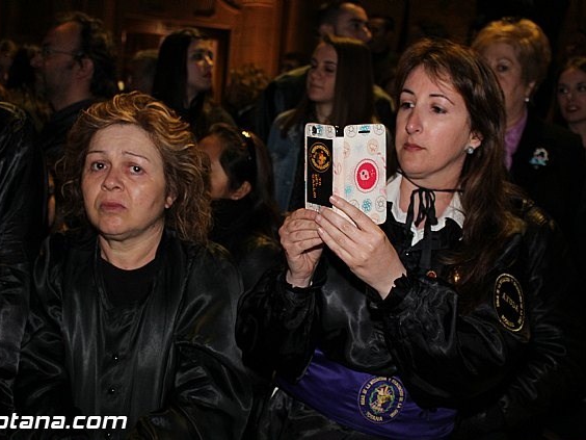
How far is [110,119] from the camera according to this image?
322 centimetres

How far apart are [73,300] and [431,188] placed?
1231 mm

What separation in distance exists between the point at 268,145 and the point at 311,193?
2990mm

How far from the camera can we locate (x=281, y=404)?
9.92 ft

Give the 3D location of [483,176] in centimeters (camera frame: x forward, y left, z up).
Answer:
(306, -63, 14)

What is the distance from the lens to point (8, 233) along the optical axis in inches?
116

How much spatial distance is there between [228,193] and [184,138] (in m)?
0.86

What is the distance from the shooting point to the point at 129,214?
3.12 meters

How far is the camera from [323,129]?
2605 mm

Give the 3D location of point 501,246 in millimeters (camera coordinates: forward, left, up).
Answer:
(2906, -653, -81)

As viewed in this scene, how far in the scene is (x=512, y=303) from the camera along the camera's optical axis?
2.82m

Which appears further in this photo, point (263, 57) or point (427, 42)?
point (263, 57)

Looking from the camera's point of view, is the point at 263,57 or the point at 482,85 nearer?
the point at 482,85

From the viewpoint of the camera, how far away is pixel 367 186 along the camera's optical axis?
2.57 m

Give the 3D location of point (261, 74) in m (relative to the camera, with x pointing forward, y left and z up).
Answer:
(7.67, 0.26, 1.20)

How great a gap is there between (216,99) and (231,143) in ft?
13.0

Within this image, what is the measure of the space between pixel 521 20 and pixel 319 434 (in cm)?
316

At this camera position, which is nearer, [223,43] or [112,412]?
[112,412]

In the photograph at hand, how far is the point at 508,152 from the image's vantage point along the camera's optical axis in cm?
465

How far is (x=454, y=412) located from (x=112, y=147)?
56.4 inches

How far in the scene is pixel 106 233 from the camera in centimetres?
311
